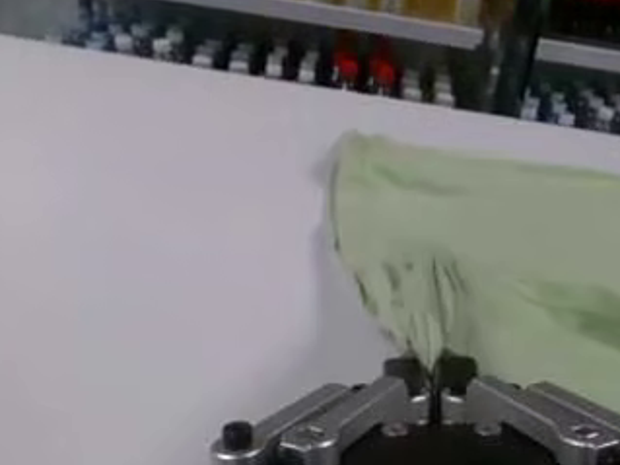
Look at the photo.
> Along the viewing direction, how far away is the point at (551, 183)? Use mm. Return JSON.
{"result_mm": 455}
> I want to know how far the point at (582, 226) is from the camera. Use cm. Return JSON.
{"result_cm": 41.1}
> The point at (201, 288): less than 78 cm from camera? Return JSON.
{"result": true}
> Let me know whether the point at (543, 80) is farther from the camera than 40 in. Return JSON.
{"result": true}
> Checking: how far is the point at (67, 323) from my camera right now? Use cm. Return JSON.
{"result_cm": 30.0}
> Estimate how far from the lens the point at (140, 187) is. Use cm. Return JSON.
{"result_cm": 40.5}
